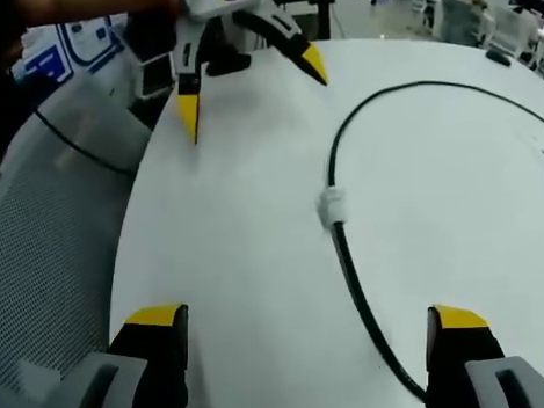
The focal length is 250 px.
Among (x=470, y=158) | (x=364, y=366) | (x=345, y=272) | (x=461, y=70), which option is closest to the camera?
(x=364, y=366)

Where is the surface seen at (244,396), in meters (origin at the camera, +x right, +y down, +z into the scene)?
(-0.023, 0.132, 0.129)

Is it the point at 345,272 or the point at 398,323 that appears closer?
the point at 398,323

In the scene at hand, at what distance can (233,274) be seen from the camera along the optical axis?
7.46 inches

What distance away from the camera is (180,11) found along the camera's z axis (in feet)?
0.625

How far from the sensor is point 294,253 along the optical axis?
0.633 feet

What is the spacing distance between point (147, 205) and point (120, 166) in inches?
3.92

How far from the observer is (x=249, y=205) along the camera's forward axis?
23.0 cm

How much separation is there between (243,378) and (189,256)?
11.2cm

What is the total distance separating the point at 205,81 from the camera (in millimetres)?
442

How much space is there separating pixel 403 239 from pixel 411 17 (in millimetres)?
5125

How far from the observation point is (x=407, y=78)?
1.169ft

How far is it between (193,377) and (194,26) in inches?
12.25

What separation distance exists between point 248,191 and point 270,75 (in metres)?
0.282

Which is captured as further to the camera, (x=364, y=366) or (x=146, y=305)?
(x=146, y=305)

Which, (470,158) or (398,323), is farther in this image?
(470,158)

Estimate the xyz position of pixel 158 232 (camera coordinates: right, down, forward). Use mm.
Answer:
(-114, 29, 226)

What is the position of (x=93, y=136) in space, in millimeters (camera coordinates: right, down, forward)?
(-246, -86, 260)

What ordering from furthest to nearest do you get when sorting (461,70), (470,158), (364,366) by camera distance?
1. (461,70)
2. (470,158)
3. (364,366)

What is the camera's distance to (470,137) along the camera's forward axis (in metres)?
0.242

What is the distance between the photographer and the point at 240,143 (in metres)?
0.291

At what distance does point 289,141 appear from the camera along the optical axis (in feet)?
0.915

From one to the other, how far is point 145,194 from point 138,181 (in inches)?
1.25
